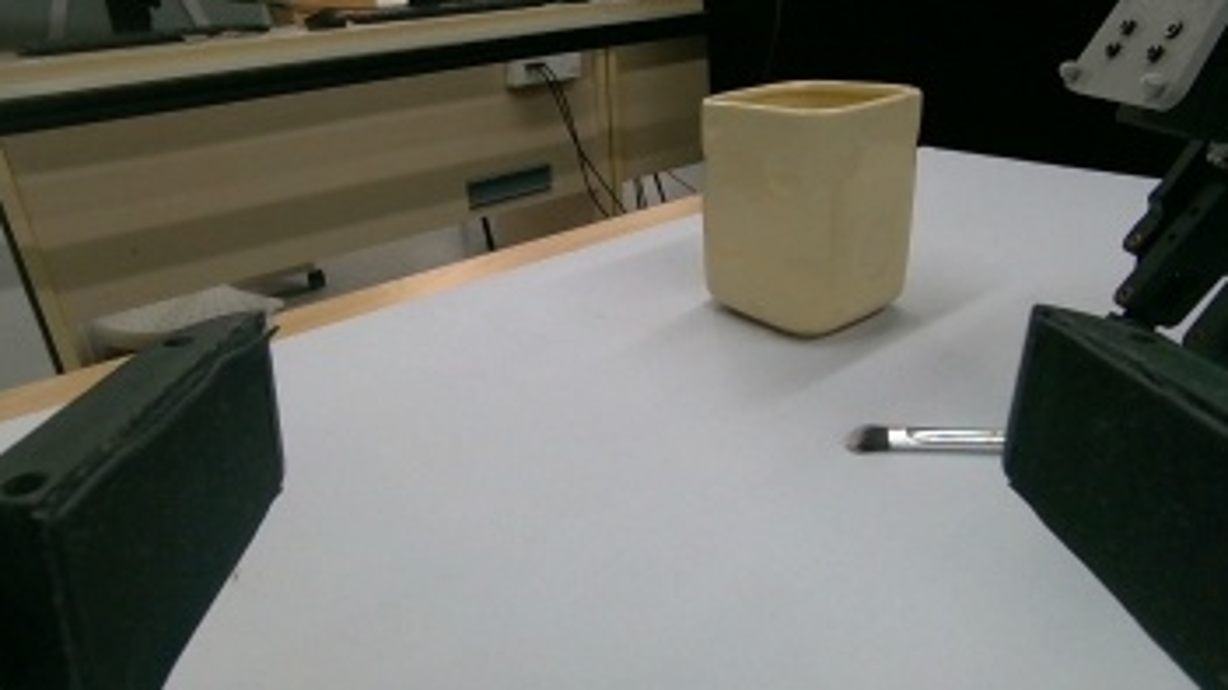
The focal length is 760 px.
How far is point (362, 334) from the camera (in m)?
0.418
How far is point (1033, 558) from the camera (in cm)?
22.4
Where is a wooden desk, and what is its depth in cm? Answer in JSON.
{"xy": [344, 134], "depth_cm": 145.2}
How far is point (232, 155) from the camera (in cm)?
135.5
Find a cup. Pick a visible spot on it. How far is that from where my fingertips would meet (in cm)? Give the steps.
Where the fingertips would meet: pixel (625, 341), depth ≈ 11.4 cm
Cup: pixel (809, 201), depth ≈ 33.4 cm
Forward = object depth - fingertip depth = 33.4 - 11.4 = 22.0 cm
Right of the fingertips ≈ 10.0 cm
Down from the fingertips ≈ -4.7 cm
Distance = sqrt(forward^2 + right^2 + down^2) = sqrt(22.0^2 + 10.0^2 + (-4.7)^2) = 24.6 cm
